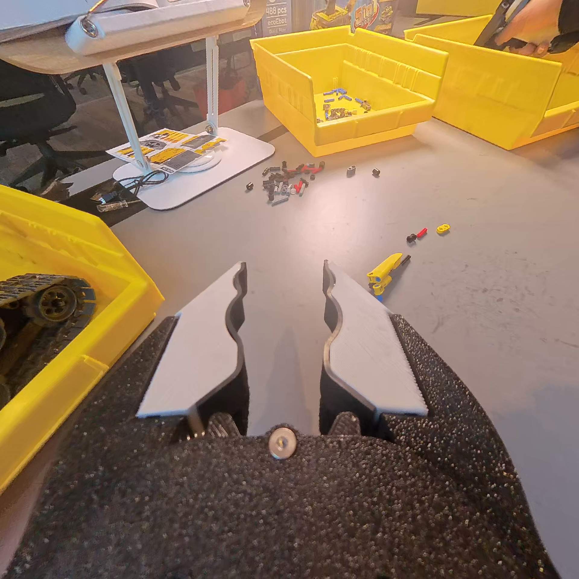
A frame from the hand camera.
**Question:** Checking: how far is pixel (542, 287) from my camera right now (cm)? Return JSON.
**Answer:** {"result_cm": 22.8}

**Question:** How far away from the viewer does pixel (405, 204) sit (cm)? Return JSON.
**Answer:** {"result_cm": 31.1}

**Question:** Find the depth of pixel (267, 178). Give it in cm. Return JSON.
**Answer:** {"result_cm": 36.1}

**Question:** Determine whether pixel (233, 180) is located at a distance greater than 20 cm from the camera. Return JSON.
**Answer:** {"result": true}

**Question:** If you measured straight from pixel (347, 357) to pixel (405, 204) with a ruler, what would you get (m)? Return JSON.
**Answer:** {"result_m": 0.297}

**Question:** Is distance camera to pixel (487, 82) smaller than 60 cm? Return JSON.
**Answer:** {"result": true}

